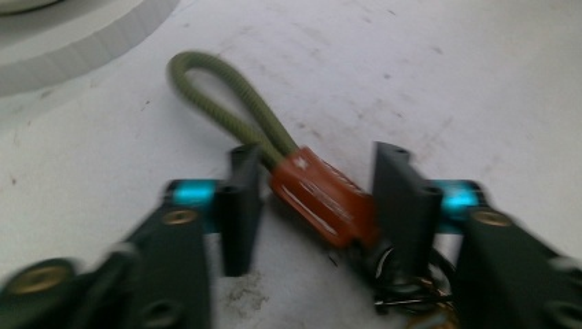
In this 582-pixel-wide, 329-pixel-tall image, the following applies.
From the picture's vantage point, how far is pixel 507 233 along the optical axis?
0.061 metres

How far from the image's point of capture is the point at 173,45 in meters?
0.143

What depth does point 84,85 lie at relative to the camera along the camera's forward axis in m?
0.132

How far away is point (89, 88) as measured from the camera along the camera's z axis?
5.16 inches

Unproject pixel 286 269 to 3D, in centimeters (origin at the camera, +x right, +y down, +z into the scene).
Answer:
(-0.1, 3.5, 9.8)

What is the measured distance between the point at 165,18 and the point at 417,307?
0.546 feet

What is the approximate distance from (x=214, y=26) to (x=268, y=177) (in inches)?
3.61

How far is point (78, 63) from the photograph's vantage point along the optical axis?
0.131 m

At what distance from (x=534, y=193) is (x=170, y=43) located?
0.554 ft

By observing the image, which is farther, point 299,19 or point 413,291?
point 299,19

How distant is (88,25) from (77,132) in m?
0.050

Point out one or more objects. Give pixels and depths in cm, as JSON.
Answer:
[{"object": "orange-brown sleeve", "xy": [323, 199], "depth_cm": 9.7}]

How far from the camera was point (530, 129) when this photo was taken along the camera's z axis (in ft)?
0.406

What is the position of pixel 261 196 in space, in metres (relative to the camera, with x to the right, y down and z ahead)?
(-0.010, 0.011, 0.101)

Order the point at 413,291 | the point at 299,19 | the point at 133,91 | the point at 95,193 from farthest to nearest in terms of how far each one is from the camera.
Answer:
1. the point at 299,19
2. the point at 133,91
3. the point at 95,193
4. the point at 413,291

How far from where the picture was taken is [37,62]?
12.3 centimetres

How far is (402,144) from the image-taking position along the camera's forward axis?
120 mm

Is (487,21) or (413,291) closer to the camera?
(413,291)
